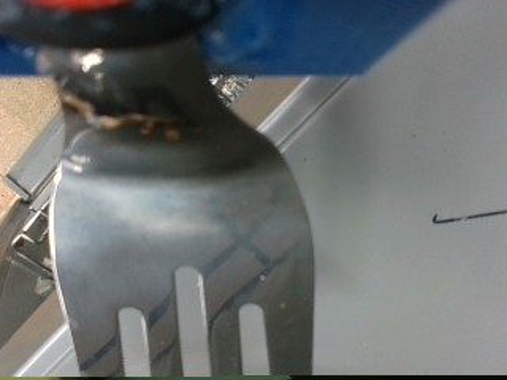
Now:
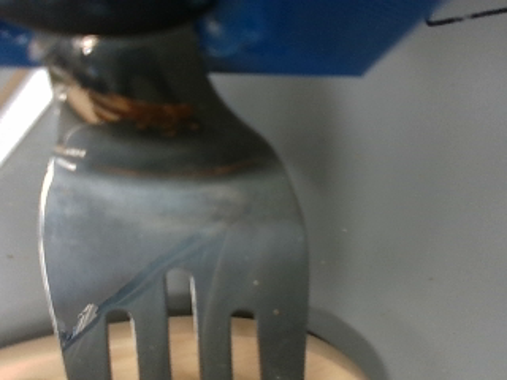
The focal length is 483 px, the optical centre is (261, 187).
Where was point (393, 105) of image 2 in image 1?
[406, 271]
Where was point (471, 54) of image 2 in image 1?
[466, 241]
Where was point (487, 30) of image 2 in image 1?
[479, 227]
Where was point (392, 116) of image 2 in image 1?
[405, 278]
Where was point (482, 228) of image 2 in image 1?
[465, 345]
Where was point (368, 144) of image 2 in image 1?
[386, 295]
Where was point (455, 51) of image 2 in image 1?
[455, 240]
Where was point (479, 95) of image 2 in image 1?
[470, 266]
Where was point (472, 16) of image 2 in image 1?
[470, 218]
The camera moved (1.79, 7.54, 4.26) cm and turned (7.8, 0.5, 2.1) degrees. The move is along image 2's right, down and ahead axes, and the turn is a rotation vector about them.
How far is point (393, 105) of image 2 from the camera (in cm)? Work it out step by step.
Same point in image 1: (406, 271)
Lens distortion: small
Without the rotation = (406, 271) rotated by (-7.8, -0.5, -2.1) degrees = (410, 335)
Parallax in y = 335 − 105 = 230 px
Pixels from centre = 335 − 187 = 148 px
Depth = (focal length × move down − pixels from centre × move ahead) / parallax = (483 × 7.54 − 148 × 4.26) / 230 = (3641.82 − 630.48) / 230 = 3011.34 / 230 = 13.1 cm
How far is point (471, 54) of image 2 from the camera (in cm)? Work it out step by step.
Same point in image 1: (466, 241)
Lens distortion: small
Without the rotation = (466, 241) rotated by (-7.8, -0.5, -2.1) degrees = (469, 301)
Parallax in y = 301 − 54 = 247 px
Pixels from centre = 301 − 187 = 114 px
Depth = (focal length × move down − pixels from centre × move ahead) / parallax = (483 × 7.54 − 114 × 4.26) / 247 = (3641.82 − 485.64) / 247 = 3156.18 / 247 = 12.8 cm
